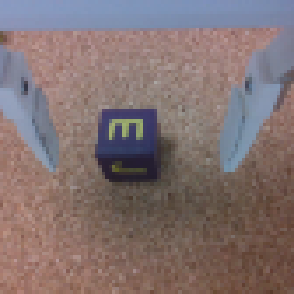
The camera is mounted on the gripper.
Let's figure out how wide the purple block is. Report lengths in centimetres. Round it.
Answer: 4
